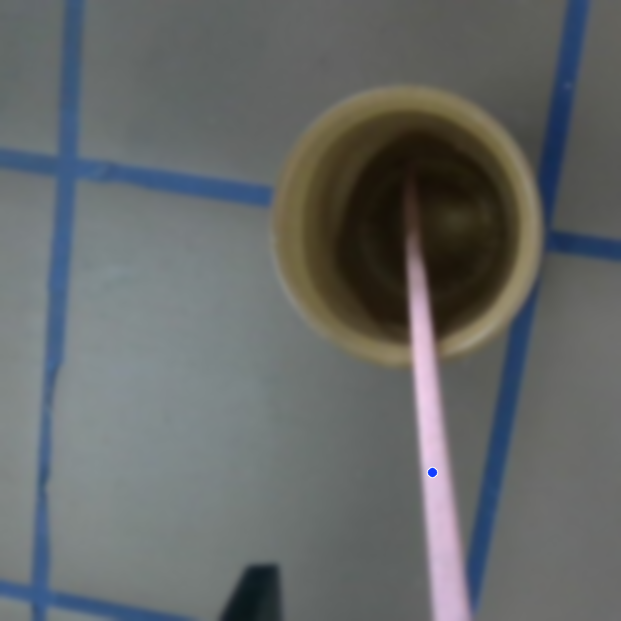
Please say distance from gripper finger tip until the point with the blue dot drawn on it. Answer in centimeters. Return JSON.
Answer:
{"answer_cm": 2.7}
